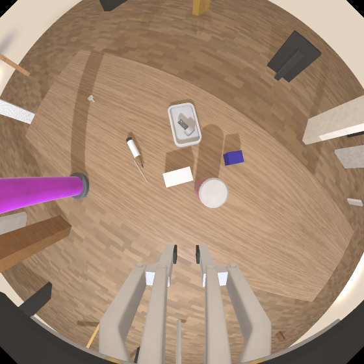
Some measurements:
[INFO] more distant of the can at (211,191) / the key at (91,98): The key.
[INFO] measured distance the bolt at (187,128) to the surface at (201,331): 237.0 cm.
[INFO] the bolt at (187,128)-the surface at (235,86) closer to camera: The bolt at (187,128).
[INFO] distance between the marker at (134,150) and the block at (177,177): 14.9 cm.
